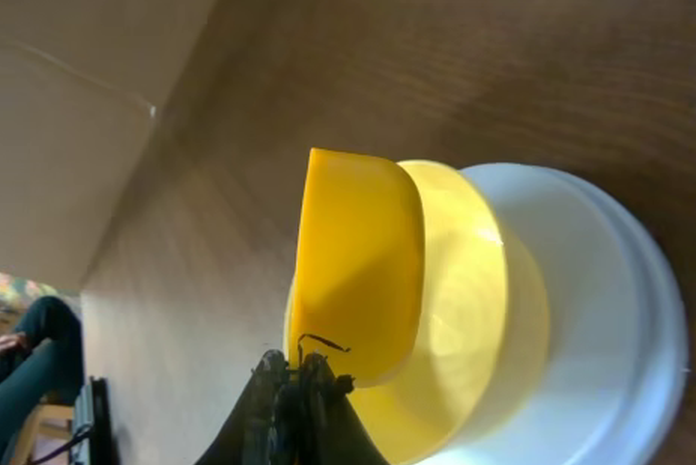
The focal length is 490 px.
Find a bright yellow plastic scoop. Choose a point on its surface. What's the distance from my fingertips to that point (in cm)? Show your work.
Where the fingertips would meet: at (298, 377), depth: about 9.5 cm
Bright yellow plastic scoop: at (358, 279), depth: about 10.7 cm
Forward = object depth - fingertip depth = 10.7 - 9.5 = 1.2 cm
Right of the fingertips: about 1.3 cm
Down from the fingertips: about -1.7 cm
Straight-line distance = sqrt(forward^2 + right^2 + down^2) = sqrt(1.2^2 + 1.3^2 + (-1.7)^2) = 2.5 cm
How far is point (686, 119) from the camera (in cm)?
20.4
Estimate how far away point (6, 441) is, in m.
1.421
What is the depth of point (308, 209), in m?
0.113
